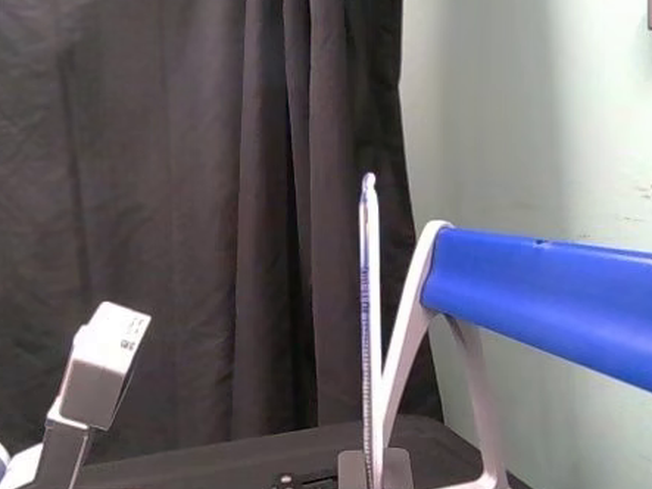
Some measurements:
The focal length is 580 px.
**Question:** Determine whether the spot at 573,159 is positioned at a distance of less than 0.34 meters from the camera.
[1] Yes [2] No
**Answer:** [2]

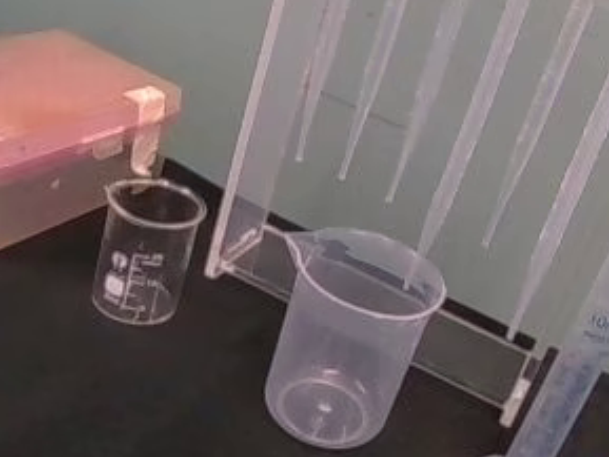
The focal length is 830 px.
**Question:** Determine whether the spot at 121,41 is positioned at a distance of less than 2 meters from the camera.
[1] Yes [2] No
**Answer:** [1]

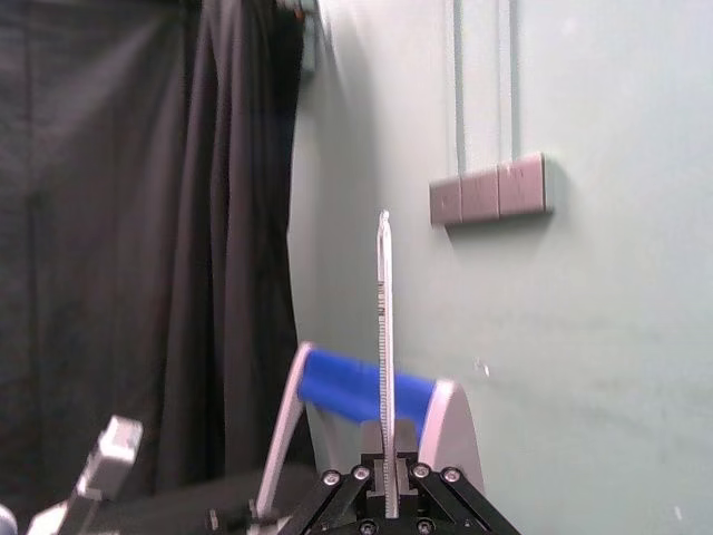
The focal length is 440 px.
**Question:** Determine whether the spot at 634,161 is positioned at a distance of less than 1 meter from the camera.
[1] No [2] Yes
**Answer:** [2]

